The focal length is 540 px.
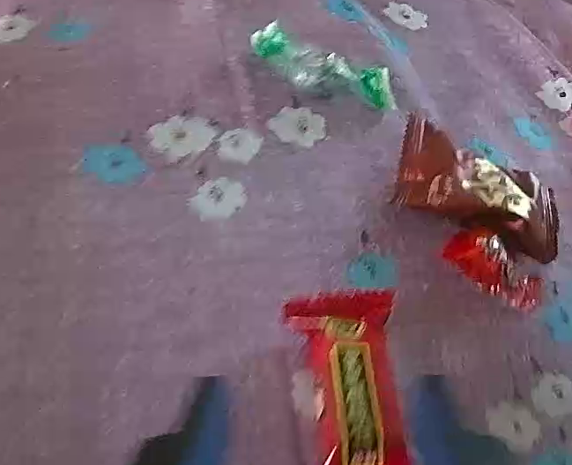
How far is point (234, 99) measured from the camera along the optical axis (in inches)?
9.20

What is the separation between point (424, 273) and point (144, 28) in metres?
0.176

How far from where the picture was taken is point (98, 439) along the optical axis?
0.460ft

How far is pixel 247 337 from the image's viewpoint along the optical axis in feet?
0.556

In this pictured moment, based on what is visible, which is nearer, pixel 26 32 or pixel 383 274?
pixel 383 274

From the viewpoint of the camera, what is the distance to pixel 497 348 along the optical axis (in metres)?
0.185

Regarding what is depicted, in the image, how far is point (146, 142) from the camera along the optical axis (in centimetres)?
20.9

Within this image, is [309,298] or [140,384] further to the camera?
[309,298]

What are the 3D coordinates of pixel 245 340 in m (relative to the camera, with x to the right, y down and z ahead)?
(-0.013, 0.034, 0.169)

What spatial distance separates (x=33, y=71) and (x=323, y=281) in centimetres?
15.9

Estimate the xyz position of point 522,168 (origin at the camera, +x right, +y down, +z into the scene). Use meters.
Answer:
(0.115, -0.032, 0.248)

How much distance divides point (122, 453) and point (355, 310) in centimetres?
8.5

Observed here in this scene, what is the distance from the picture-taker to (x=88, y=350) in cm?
15.6

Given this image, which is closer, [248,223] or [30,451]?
[30,451]

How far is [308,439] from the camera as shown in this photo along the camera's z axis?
153 millimetres

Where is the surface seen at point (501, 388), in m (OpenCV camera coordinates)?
(0.076, 0.055, 0.175)

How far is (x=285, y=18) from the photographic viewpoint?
275 millimetres

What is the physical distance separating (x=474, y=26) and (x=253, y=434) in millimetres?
290

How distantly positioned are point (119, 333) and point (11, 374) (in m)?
0.037

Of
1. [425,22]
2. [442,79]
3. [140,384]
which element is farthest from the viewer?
[425,22]

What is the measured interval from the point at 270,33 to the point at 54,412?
18.1cm

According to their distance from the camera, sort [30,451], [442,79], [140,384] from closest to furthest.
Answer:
[30,451] < [140,384] < [442,79]

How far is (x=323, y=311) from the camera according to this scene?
174 millimetres
